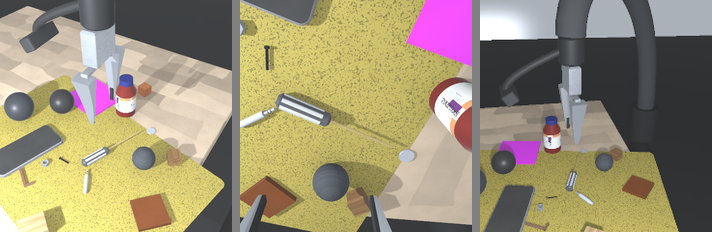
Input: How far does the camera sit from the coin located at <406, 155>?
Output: Its depth is about 27.5 cm.
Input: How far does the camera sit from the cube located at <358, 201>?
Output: Its depth is about 28.0 cm.
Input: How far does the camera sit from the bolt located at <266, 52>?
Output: Its depth is about 19.7 cm.
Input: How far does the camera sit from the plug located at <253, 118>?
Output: Its depth is about 22.5 cm.
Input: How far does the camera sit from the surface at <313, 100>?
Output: Its depth is about 23.0 cm.
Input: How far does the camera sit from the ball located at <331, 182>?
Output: Its depth is about 23.8 cm.
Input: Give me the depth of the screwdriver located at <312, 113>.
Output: I'd say 21.9 cm.
